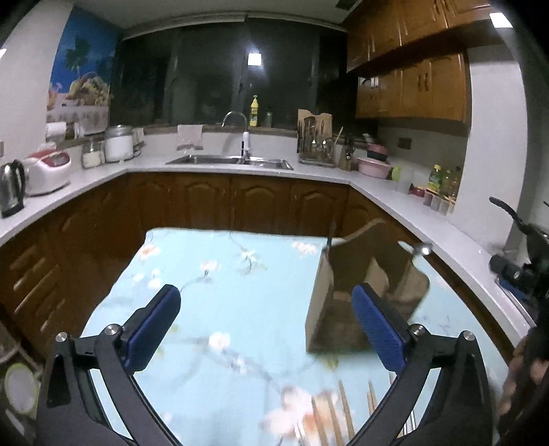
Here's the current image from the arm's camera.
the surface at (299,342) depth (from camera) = 11.1 inches
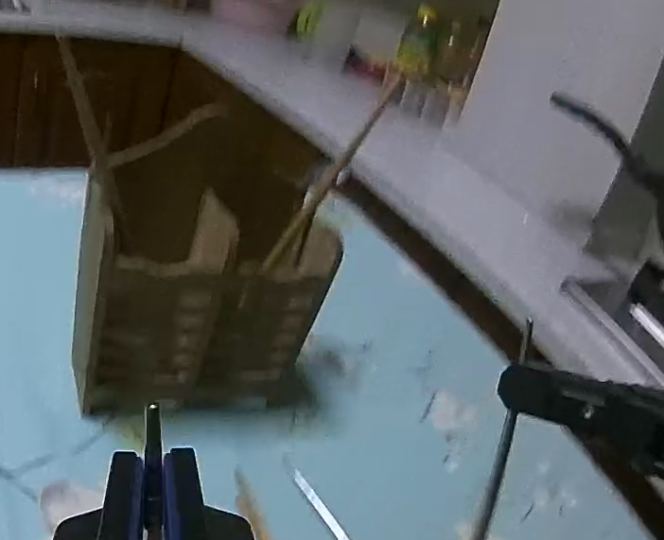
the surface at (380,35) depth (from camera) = 61.1 inches
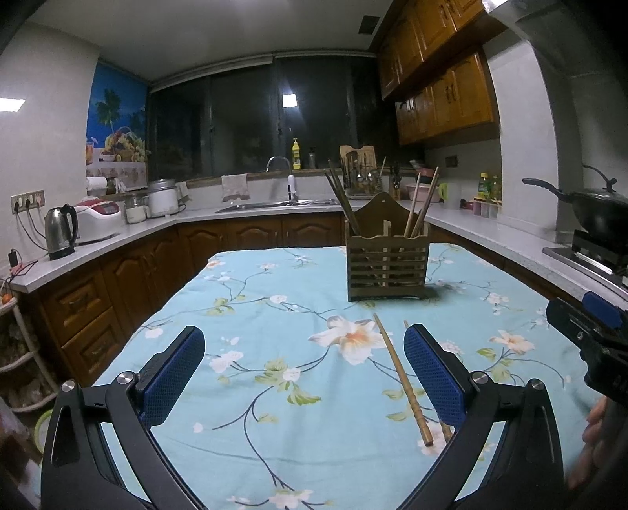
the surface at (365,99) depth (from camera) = 71.6 inches
